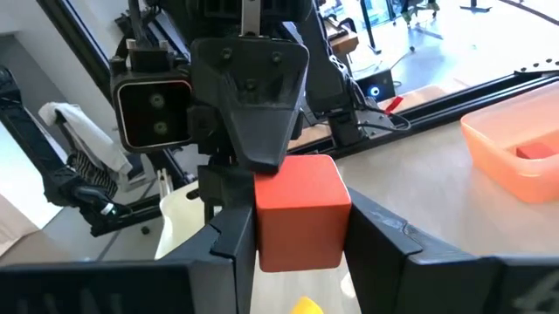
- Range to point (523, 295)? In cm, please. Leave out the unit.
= 3.6
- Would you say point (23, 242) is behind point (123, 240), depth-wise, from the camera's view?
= yep
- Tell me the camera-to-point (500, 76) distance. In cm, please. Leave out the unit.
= 52.5
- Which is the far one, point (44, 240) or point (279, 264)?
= point (44, 240)
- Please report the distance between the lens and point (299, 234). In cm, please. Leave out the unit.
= 8.9
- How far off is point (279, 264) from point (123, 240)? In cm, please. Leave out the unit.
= 256.7
